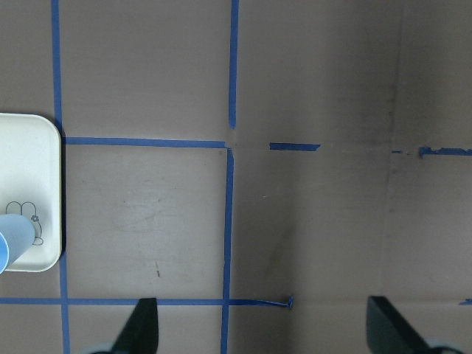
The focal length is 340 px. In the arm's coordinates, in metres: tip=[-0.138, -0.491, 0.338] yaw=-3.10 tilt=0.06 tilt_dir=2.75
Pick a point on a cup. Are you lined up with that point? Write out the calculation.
Cup: pixel (17, 228)
Going straight down, the gripper lands at: (234, 187)
Error right in the picture ≈ -0.284 m
Error up in the picture ≈ -0.041 m
Picture right, in the arm's axes = (cos(yaw), sin(yaw)) = (cos(-3.10), sin(-3.10)) = (-0.999, -0.042)
Picture up, in the arm's axes = (-sin(yaw), cos(yaw)) = (0.042, -0.999)
Move = error right × picture right + error up × picture up = -0.284 × (-0.999, -0.042) + (-0.041) × (0.042, -0.999) = (0.282, 0.053) m
Target = tip + move = (-0.138, -0.491) + (0.282, 0.053) = (0.144, -0.438) m
Length of the move = √(0.282² + 0.053²) = 0.287 m
Lined up (within 0.02 m)? 0.287 ≥ 0.02, so no
